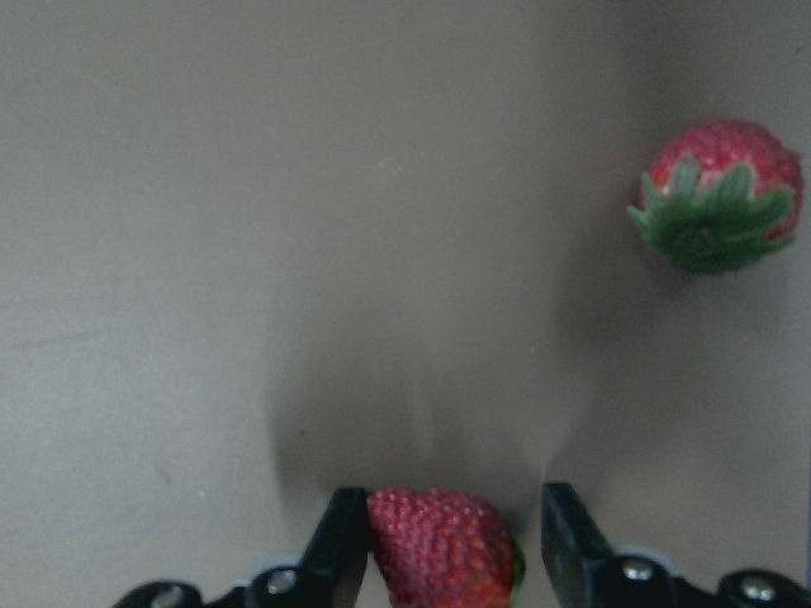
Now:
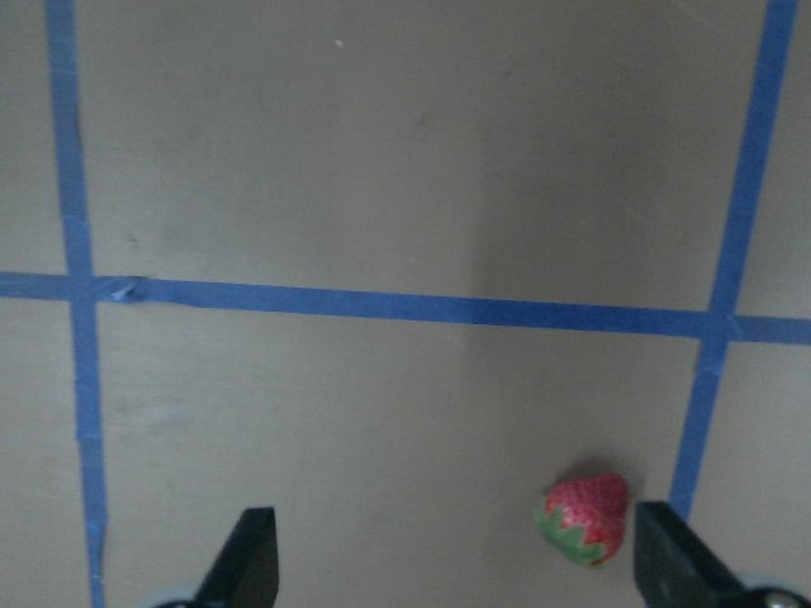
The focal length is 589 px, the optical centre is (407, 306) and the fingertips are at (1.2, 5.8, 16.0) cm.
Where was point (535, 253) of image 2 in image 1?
out of view
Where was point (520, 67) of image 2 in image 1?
out of view
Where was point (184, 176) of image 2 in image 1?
out of view
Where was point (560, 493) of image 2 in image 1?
[679, 147]
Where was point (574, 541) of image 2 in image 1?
[740, 191]
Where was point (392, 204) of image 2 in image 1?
out of view
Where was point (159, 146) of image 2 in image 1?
out of view
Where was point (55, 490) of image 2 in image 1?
out of view
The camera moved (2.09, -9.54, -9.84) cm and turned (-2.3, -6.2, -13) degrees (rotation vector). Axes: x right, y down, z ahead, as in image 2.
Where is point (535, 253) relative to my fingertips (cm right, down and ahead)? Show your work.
In image 1: out of view, so can't triangulate
Depth ≈ 21.1 cm
Right of the camera = (x - centre x) · depth / focal length = (535 - 407) · 21.1 / 589 = 4.6 cm
Down from the camera = (y - centre y) · depth / focal length = (253 - 306) · 21.1 / 589 = -1.9 cm
From the fingertips = (right, down, depth) - fingertips = (4.6, -1.9, 21.1) - (1.2, 5.8, 16.0) = (3.4, -7.7, 5.1) cm
Between the fingers? no
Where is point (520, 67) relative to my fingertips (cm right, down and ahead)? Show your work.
In image 1: out of view, so can't triangulate
Depth ≈ 19.6 cm
Right of the camera = (x - centre x) · depth / focal length = (520 - 407) · 19.6 / 589 = 3.8 cm
Down from the camera = (y - centre y) · depth / focal length = (67 - 306) · 19.6 / 589 = -8.0 cm
From the fingertips = (right, down, depth) - fingertips = (3.8, -8.0, 19.6) - (1.2, 5.8, 16.0) = (2.6, -13.8, 3.6) cm
Between the fingers? no
